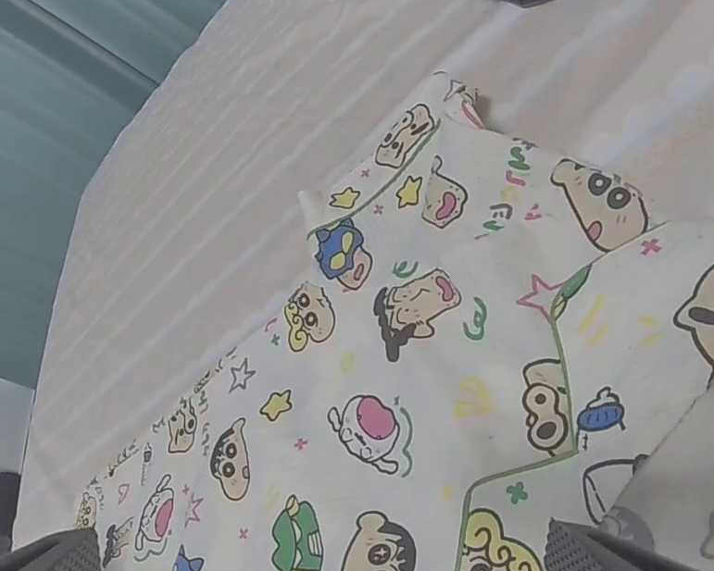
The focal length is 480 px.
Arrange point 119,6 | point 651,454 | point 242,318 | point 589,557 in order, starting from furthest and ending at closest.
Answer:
point 119,6 → point 242,318 → point 651,454 → point 589,557

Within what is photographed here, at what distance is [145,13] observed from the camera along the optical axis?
3.852 feet

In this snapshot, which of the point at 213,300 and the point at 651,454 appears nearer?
the point at 651,454

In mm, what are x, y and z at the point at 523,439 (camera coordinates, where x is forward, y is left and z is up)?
(189, -70, -63)

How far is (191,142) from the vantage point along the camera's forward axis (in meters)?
0.69

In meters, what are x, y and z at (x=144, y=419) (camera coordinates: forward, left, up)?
(0.426, 0.205, -0.131)

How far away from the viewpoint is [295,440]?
0.27 meters

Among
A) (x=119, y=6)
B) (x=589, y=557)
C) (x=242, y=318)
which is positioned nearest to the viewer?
(x=589, y=557)

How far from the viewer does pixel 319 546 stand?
0.23 meters

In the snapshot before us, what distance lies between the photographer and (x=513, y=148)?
0.728ft

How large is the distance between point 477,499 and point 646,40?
0.809ft

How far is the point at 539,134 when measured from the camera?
251mm

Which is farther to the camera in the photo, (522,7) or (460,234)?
(522,7)

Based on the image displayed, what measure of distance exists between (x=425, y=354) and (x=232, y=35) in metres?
0.81

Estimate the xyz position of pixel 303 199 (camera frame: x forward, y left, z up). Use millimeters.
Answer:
(337, 38, 62)

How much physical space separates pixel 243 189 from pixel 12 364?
2169 mm

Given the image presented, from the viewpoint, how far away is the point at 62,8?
1083 mm

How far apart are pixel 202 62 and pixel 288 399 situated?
32.66 inches

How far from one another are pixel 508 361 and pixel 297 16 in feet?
1.94

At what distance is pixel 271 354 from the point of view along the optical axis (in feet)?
1.06

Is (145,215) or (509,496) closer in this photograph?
(509,496)

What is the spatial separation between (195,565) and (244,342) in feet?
0.54

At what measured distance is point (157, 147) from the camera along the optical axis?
826 mm
